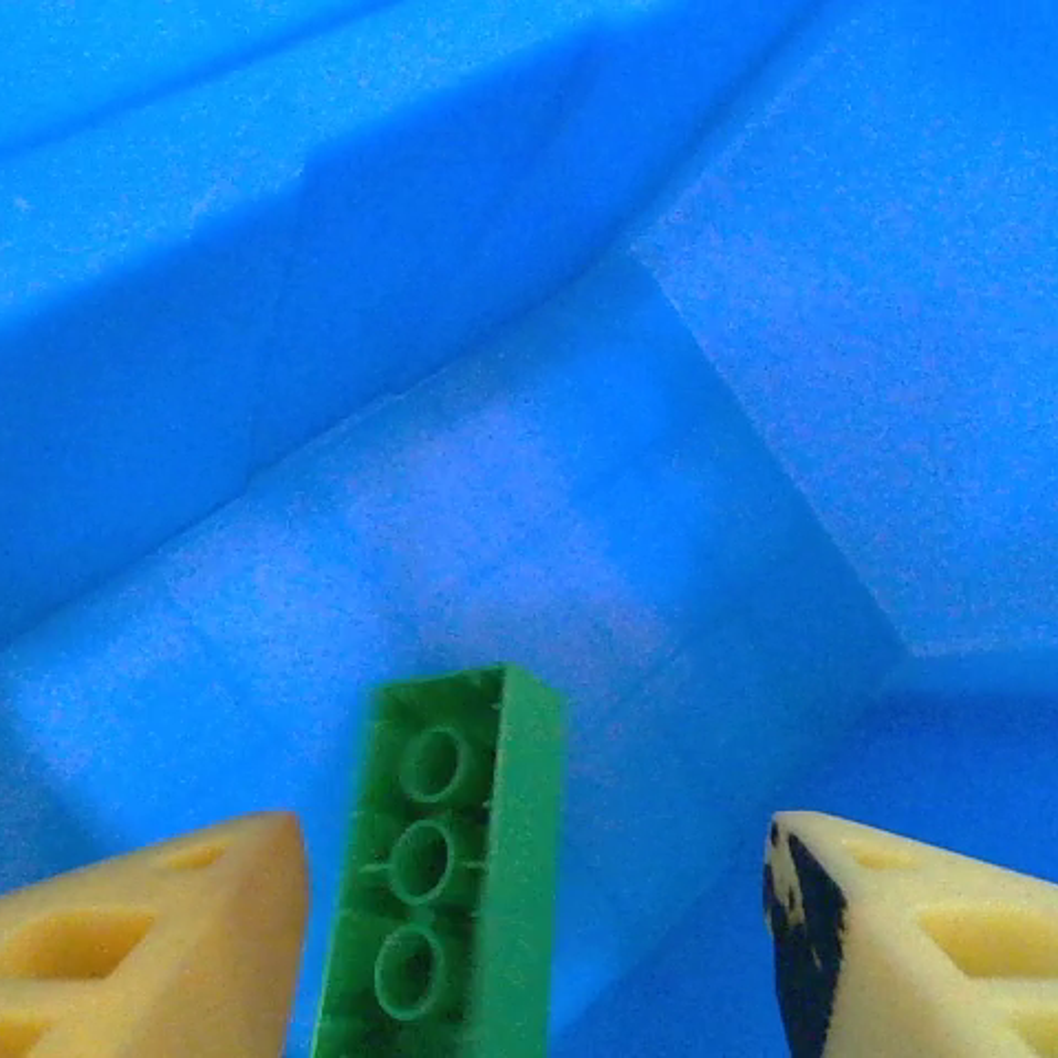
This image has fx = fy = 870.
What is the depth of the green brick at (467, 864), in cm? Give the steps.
Physical span ≈ 3.1 cm
Edge pixels: (346, 857), (553, 869)
Span in pixels = √((553 - 346)² + (869 - 857)²) = 207 px
Distance = focal length · physical span / span in pixels = 870 · 3.1 / 207 = 13.0 cm
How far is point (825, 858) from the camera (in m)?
0.077
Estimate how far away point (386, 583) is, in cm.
17.9
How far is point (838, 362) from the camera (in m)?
0.188
